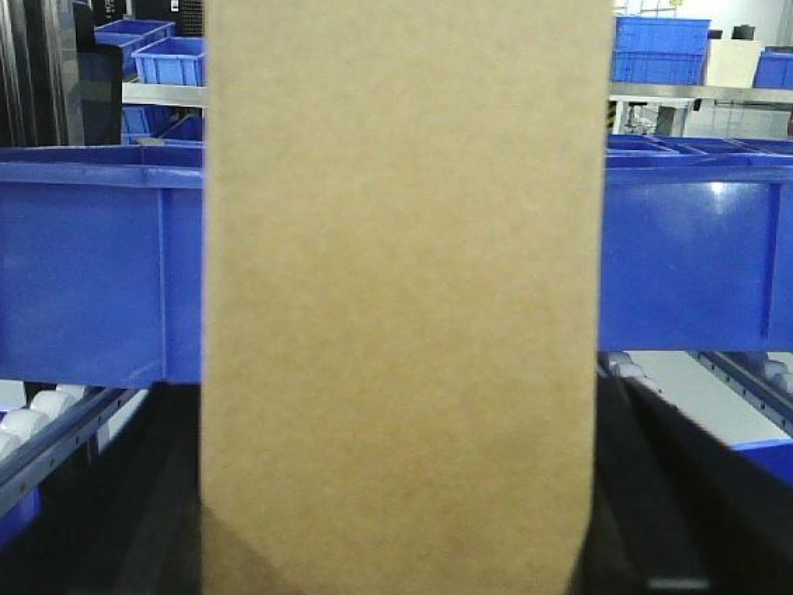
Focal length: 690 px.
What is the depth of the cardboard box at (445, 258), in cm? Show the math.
Physical span ≈ 4.7 cm
Edge pixels: (205, 258), (600, 258)
Span in pixels = 600 - 205 = 395 px
Distance from the camera = focal length * physical span / span in pixels = 690 * 4.7 / 395 = 8.2 cm
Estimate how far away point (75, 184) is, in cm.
51.4
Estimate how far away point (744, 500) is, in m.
0.072
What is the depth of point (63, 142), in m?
0.806
